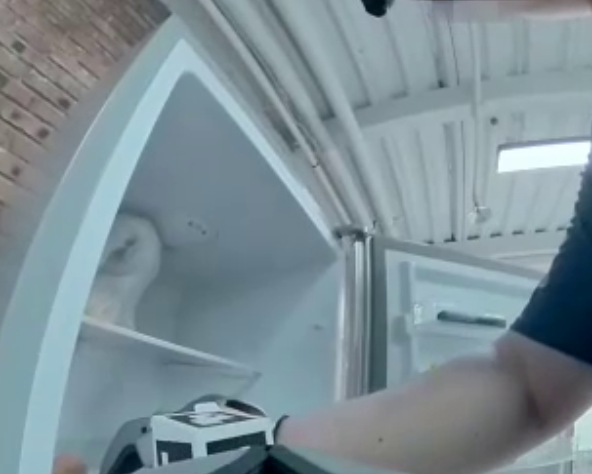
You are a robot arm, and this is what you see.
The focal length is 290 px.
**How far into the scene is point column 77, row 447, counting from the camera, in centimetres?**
37.2

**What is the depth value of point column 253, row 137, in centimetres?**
35.1

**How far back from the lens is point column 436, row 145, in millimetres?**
2225

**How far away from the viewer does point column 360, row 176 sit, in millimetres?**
2219

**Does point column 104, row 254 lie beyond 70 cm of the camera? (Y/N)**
N.

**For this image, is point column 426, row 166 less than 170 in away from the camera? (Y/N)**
Y.

